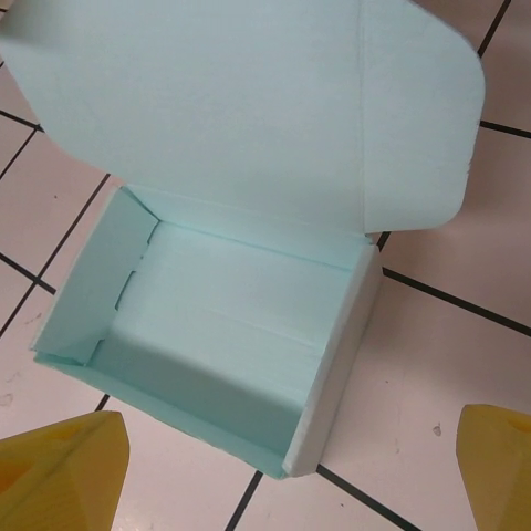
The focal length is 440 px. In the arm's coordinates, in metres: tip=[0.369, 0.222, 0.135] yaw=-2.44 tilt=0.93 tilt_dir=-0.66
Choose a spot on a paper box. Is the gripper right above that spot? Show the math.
Paper box: pixel (274, 132)
Spot straight below the gripper: (361, 453)
Error right in the image ~ -0.010 m
Error up in the image ~ 0.106 m
Image right, in the arm's axes = (cos(yaw), sin(yaw)) = (cos(-2.44), sin(-2.44)) = (-0.764, -0.645)
Image up, in the arm's axes = (-sin(yaw), cos(yaw)) = (0.645, -0.764)
Move = error right * image right + error up * image up = -0.010 * (-0.764, -0.645) + 0.106 * (0.645, -0.764) = (0.076, -0.075) m
Target = tip + move = (0.369, 0.222) + (0.076, -0.075) = (0.445, 0.147) m
Distance to move = sqrt(0.076**2 + (-0.075)**2) = 0.107 m
Lined up (within 0.02 m)? 0.107 >= 0.02, so no
